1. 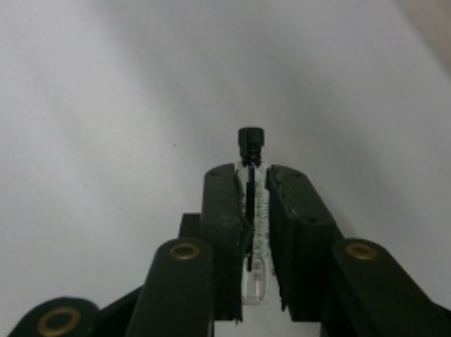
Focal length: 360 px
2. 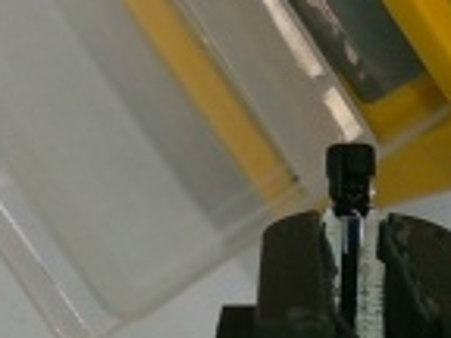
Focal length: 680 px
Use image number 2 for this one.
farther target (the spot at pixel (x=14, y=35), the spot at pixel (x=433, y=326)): the spot at pixel (x=14, y=35)
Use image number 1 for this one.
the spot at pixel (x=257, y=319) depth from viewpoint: 14cm
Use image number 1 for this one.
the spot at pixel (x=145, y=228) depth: 15cm
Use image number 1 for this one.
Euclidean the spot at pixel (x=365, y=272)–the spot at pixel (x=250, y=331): 9cm
